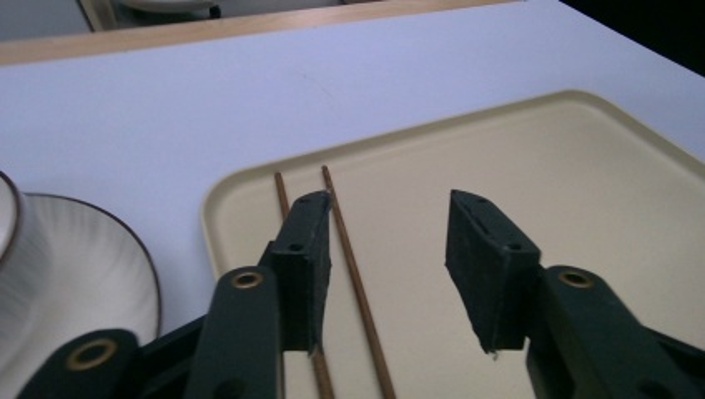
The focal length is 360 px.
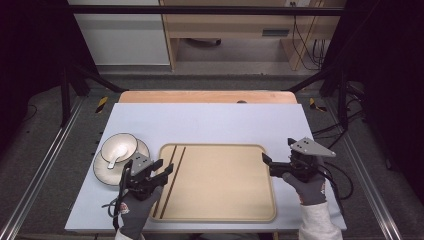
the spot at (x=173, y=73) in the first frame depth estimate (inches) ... 13.0
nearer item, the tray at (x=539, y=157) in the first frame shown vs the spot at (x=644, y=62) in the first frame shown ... tray at (x=539, y=157) in the first frame shown
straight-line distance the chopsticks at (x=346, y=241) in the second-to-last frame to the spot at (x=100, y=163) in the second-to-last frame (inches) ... 7.2
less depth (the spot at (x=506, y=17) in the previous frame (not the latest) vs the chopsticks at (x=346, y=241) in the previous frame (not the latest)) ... chopsticks at (x=346, y=241) in the previous frame (not the latest)
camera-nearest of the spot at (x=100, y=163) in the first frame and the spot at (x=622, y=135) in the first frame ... spot at (x=100, y=163) in the first frame
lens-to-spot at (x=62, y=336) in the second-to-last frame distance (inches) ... 6.7
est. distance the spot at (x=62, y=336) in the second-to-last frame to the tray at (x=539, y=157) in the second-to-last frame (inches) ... 13.1
